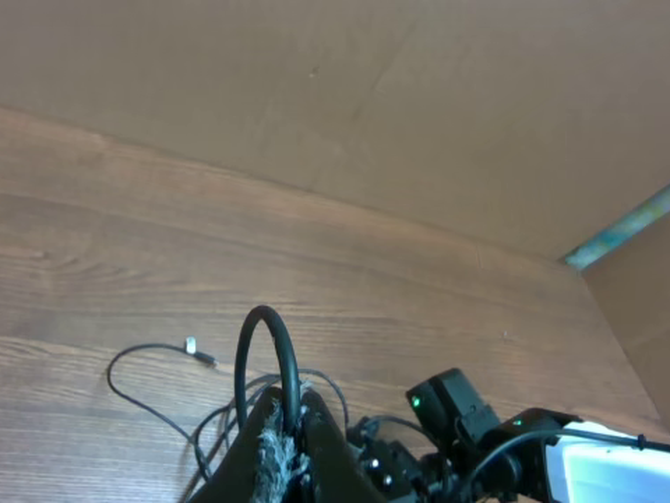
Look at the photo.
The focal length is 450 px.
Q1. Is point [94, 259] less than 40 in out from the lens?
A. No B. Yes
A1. B

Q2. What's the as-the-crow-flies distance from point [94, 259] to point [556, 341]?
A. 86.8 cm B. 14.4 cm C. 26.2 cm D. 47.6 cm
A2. A

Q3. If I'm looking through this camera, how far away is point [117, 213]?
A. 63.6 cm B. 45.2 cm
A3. A

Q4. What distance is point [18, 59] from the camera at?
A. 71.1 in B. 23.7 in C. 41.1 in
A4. B

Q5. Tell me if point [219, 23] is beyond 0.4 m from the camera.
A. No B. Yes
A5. B

